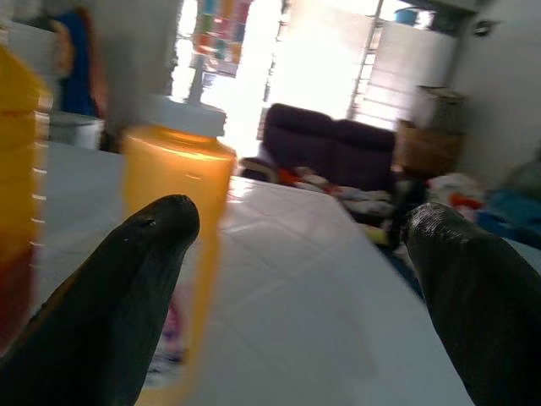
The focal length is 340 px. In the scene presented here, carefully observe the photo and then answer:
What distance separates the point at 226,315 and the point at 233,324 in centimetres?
1.3

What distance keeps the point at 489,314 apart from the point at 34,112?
0.209 m

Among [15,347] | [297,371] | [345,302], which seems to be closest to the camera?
[15,347]

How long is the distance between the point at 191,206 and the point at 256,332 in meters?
0.205

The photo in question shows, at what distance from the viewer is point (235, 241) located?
0.429 metres

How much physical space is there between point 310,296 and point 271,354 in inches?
4.00

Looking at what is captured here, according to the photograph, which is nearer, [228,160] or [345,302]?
[228,160]

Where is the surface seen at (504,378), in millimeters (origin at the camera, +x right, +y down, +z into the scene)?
(43, 33, 63)

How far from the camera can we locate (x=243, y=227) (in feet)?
1.577

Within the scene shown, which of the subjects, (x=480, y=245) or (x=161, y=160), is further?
(x=161, y=160)

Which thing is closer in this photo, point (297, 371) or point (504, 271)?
point (504, 271)

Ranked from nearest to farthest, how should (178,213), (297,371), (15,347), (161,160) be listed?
1. (15,347)
2. (178,213)
3. (161,160)
4. (297,371)

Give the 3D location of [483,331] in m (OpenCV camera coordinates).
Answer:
(0.043, 0.027, 0.069)

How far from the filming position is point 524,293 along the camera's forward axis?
0.061m

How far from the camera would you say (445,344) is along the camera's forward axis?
0.081m

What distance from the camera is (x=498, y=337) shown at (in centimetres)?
6.5

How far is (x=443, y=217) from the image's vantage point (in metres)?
0.089

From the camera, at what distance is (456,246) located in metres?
0.076

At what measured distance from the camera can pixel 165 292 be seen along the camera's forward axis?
7.8cm

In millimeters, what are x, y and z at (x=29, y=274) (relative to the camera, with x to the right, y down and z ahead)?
(-145, 45, 205)

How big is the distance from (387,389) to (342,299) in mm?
114

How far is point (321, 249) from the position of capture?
1.538ft

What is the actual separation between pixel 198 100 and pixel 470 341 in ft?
0.441
